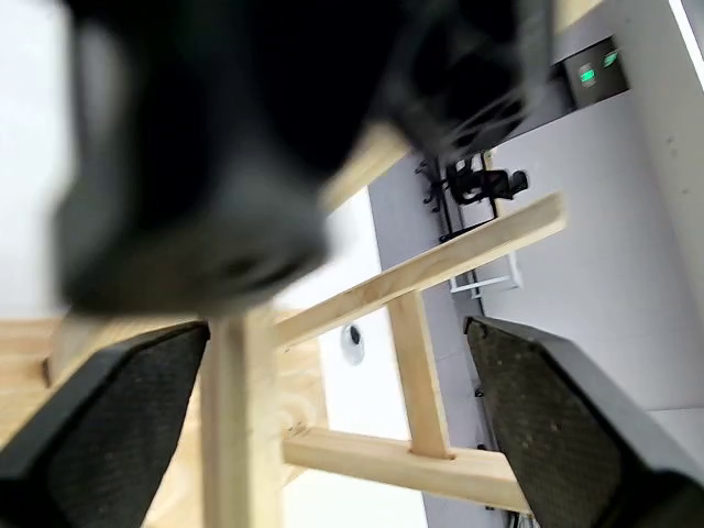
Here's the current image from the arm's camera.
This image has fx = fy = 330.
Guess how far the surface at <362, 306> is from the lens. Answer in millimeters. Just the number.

217

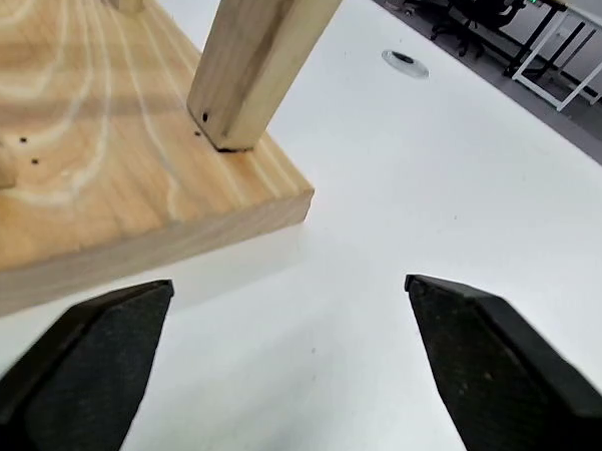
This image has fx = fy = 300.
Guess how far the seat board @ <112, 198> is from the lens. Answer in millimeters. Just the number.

127

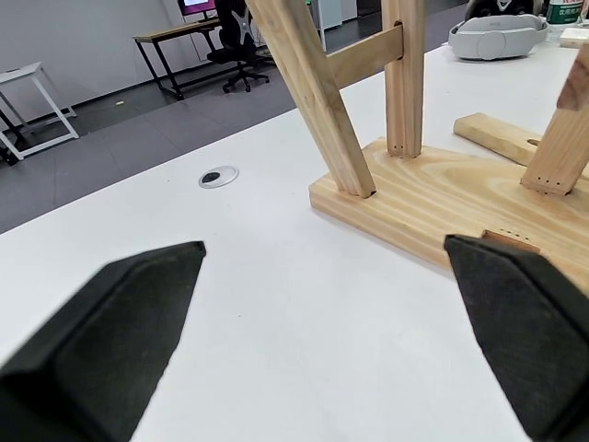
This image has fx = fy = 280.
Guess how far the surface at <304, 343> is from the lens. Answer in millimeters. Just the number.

202

